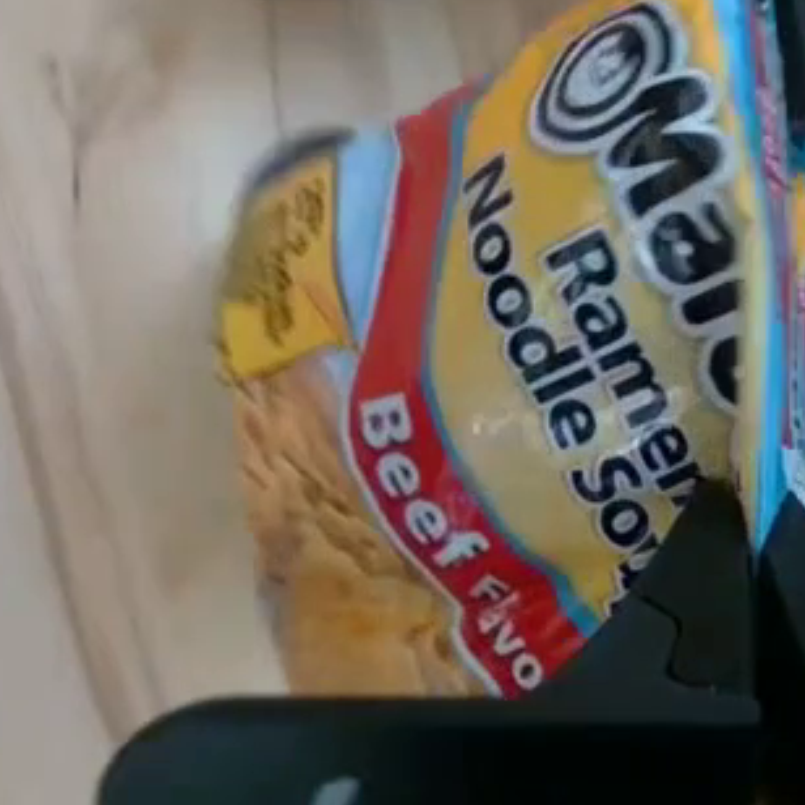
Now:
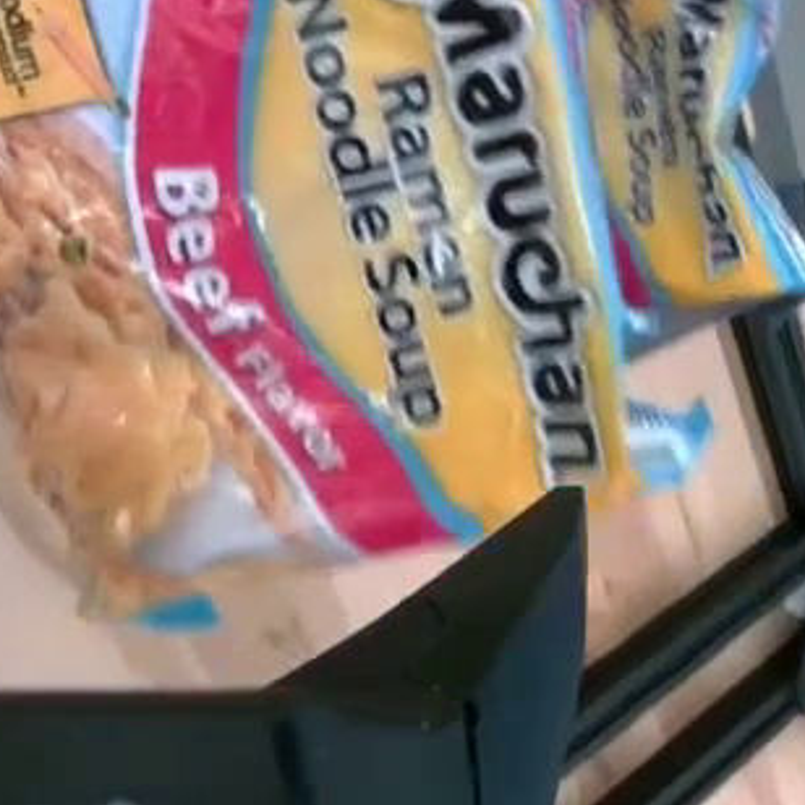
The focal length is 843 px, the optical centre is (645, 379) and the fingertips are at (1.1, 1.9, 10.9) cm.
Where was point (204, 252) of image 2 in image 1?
[413, 484]
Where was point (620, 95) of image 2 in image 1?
out of view
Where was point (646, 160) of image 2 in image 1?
out of view
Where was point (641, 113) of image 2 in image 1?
out of view
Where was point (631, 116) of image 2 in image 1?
out of view
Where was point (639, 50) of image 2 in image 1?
out of view
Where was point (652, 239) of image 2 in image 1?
out of view
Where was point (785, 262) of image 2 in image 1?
out of view
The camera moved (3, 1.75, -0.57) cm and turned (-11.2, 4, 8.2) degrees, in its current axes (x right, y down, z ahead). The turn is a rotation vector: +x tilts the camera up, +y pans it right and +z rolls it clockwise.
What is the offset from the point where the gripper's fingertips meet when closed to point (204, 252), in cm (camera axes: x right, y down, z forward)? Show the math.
In image 1: (413, 484)
Lens distortion: small
Without the rotation = (413, 484) rotated by (11.2, -4, -8.2) degrees = (357, 356)
Parallax in x = 357 - 204 = 153 px
Pixels from centre = 357 - 645 = -288 px
Depth = (focal length · move right - pixels from centre · move ahead) / parallax = (843 · 3 - (-288) · (-0.57)) / 153 = (2529 - 164.16) / 153 = 2364.84 / 153 = 15.5 cm
Right of the camera = (x - centre x) · depth / focal length = (204 - 645) · 15.5 / 843 = -8.1 cm
Down from the camera = (y - centre y) · depth / focal length = (252 - 379) · 15.5 / 843 = -2.3 cm
From the fingertips = (right, down, depth) - fingertips = (-8.1, -2.3, 15.5) - (1.1, 1.9, 10.9) = (-9.2, -4.2, 4.6) cm
Between the fingers? no
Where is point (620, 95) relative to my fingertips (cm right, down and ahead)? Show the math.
In image 1: out of view, so can't triangulate
Depth by eye ≈ 23.3 cm
Right of the camera = (x - centre x) · depth / focal length = (620 - 645) · 23.3 / 843 = -0.7 cm
Down from the camera = (y - centre y) · depth / focal length = (95 - 379) · 23.3 / 843 = -7.8 cm
From the fingertips = (right, down, depth) - fingertips = (-0.7, -7.8, 23.3) - (1.1, 1.9, 10.9) = (-1.8, -9.7, 12.4) cm
Between the fingers? no
